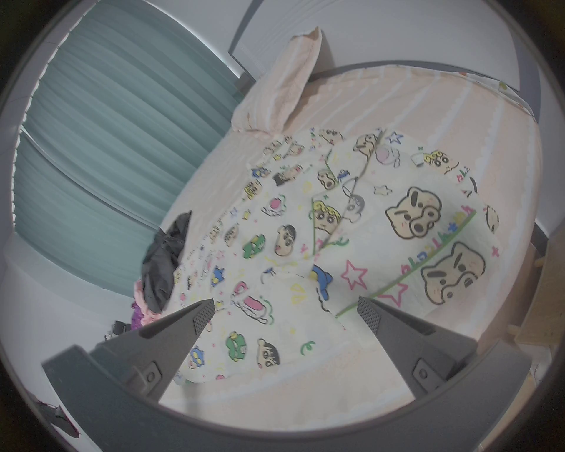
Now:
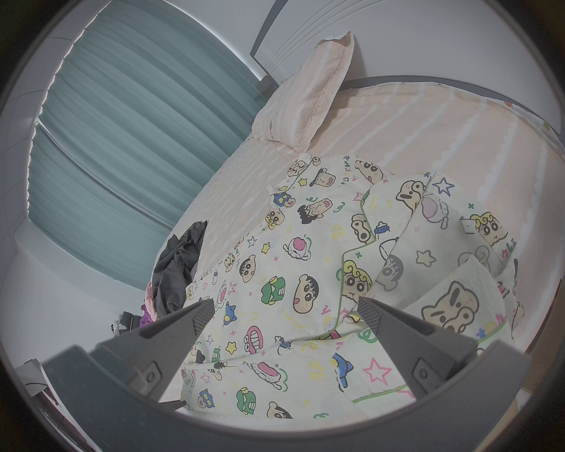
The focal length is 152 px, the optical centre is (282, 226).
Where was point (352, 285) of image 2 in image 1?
[323, 218]
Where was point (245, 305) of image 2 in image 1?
[230, 266]
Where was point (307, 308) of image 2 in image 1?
[287, 251]
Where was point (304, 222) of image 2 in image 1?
[278, 184]
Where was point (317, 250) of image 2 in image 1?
[290, 203]
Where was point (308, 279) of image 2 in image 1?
[286, 228]
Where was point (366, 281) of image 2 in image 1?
[334, 215]
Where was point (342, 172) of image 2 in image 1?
[309, 141]
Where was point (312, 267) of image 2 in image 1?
[288, 217]
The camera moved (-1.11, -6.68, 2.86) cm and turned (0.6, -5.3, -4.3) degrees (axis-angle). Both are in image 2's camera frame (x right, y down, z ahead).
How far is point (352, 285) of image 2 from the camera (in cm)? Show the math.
In image 1: (323, 218)
Lens distortion: too large to triangulate
Depth ≈ 15.3 cm
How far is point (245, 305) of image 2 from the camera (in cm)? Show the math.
In image 1: (230, 266)
Lens distortion: too large to triangulate
Depth ≈ 24.7 cm
